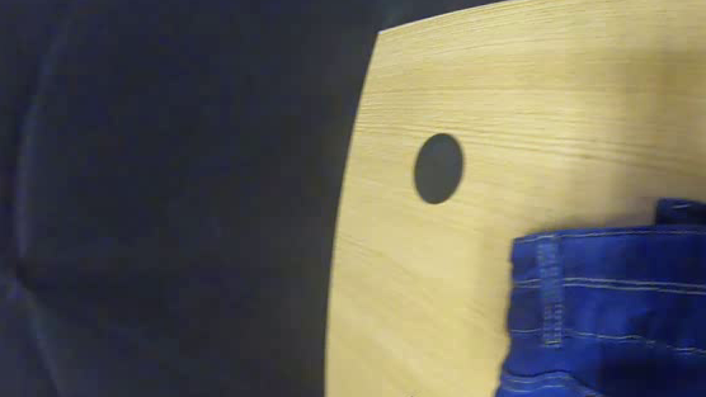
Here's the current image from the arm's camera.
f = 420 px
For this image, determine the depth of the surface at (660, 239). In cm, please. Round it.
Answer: 14 cm.
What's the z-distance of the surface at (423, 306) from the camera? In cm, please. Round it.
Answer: 29 cm.
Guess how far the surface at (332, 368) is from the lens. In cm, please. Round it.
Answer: 42 cm.
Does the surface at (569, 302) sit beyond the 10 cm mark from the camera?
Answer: Yes.
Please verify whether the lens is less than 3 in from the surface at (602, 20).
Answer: No.
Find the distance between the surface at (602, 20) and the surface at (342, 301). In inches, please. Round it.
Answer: 14 in.
